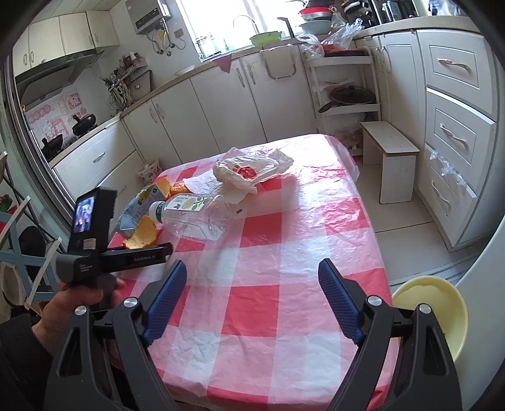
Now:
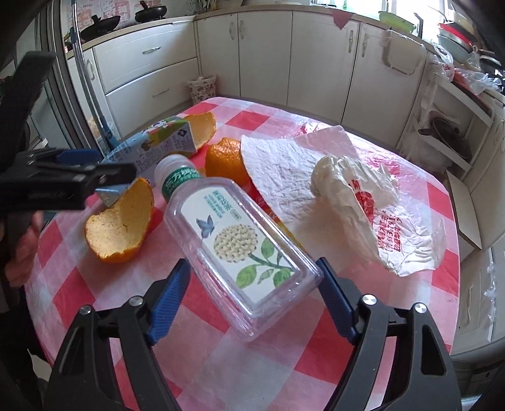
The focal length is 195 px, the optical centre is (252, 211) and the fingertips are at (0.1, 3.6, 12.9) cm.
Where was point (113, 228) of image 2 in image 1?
[136, 246]
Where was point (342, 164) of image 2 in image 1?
[225, 162]
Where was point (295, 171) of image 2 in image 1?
[213, 180]
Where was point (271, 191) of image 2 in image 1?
[204, 192]
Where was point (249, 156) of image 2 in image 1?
[190, 185]
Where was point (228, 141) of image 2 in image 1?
[178, 183]
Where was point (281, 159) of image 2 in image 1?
[206, 180]
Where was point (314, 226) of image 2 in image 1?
[225, 192]
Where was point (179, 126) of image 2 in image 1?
[152, 187]
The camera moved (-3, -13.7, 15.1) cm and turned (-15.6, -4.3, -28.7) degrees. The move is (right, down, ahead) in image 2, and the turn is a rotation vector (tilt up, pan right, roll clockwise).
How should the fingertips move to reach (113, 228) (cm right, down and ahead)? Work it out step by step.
Same point in image 1: (136, 246)
Lens distortion: too large to triangulate
Depth ≈ 14.9 cm
Right of the camera ≈ -13.1 cm
Down from the camera ≈ 1.6 cm
Offset = (right, down, depth) - fingertips = (-13.1, 1.6, 14.9) - (0.1, 3.6, 12.9) = (-13.2, -2.0, 2.0) cm
Would closing now pinch that exact spot? no
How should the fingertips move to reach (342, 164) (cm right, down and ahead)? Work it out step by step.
Same point in image 1: (225, 162)
Lens distortion: noticeable, but triangulation still works here
Corrected for the turn = (225, 162) rotated by (15.6, 4.3, 28.7) degrees = (281, 98)
Disparity in y = 98 - 164 = -66 px
Pixels from centre = 98 - 211 = -113 px
Depth = (focal length × move down - pixels from centre × move ahead) / disparity = (195 × (-13.7) - (-113) × 15.1) / (-66) = (-2671.5 - (-1706.3)) / (-66) = -965.2 / (-66) = 14.6 cm
Right of the camera ≈ 7.5 cm
Down from the camera ≈ -3.9 cm
Offset = (right, down, depth) - fingertips = (7.5, -3.9, 14.6) - (0.1, 3.6, 12.9) = (7.4, -7.5, 1.7) cm
Would closing now pinch that exact spot? no
